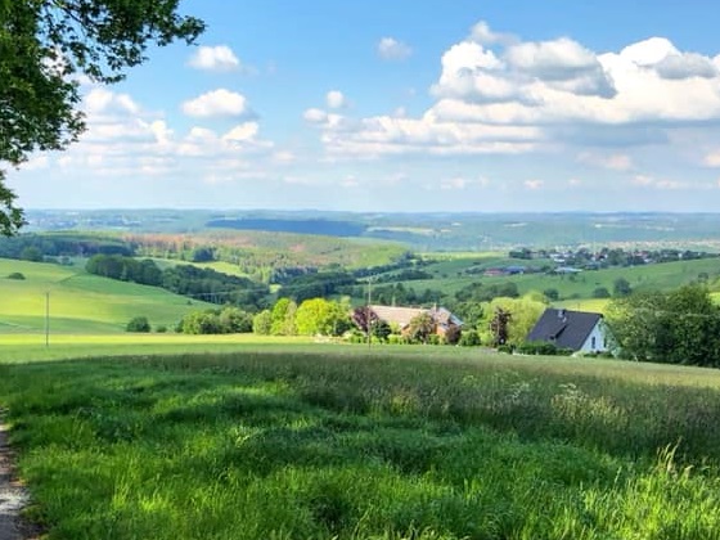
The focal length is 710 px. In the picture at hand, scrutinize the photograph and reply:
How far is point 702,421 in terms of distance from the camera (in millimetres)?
10522

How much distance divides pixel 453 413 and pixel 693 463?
4.91 metres

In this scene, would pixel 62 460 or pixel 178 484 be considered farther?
pixel 62 460

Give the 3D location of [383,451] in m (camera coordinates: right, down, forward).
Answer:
(0.32, 2.27, 8.85)

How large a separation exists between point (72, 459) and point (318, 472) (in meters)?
3.83

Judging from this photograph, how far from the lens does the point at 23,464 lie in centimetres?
1014

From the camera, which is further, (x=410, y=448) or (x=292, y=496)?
(x=410, y=448)

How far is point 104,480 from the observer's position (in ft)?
27.1

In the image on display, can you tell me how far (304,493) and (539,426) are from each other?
4.90 metres

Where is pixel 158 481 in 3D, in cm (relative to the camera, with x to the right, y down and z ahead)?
(-210, 225, 790)

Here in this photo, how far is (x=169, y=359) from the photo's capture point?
1134 inches

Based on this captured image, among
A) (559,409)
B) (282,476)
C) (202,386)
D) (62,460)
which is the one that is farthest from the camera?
(202,386)

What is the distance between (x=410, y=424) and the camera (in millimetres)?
11040

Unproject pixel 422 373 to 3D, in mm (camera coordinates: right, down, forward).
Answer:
(1909, 3100, 21105)

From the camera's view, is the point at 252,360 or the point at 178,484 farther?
the point at 252,360

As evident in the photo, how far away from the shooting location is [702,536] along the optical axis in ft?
17.2

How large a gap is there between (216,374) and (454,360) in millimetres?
18808

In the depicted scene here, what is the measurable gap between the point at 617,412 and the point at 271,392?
22.5ft

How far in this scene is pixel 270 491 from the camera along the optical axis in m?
7.01

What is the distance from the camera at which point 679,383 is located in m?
25.3

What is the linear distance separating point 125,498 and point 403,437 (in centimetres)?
352

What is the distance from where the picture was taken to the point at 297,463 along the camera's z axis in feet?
26.7

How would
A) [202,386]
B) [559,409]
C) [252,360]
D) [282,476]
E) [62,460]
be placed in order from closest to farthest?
[282,476]
[62,460]
[559,409]
[202,386]
[252,360]
